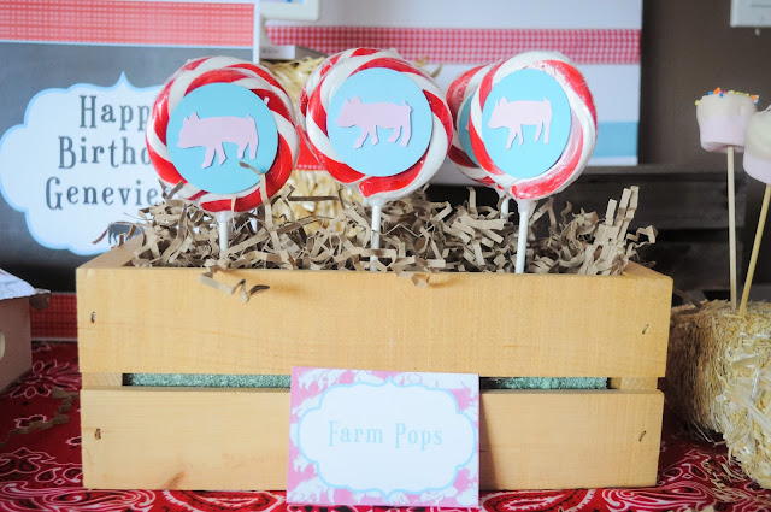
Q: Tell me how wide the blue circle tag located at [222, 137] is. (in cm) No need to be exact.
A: 6 centimeters
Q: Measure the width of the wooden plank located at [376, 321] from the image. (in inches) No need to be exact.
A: 2 inches
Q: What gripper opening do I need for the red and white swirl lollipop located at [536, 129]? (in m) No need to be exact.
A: 0.07 meters
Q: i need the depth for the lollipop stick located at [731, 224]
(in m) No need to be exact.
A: 0.62 meters
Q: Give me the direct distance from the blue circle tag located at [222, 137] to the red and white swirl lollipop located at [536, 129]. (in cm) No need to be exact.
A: 16 centimeters
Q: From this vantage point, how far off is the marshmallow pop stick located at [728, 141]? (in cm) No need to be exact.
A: 61 centimeters
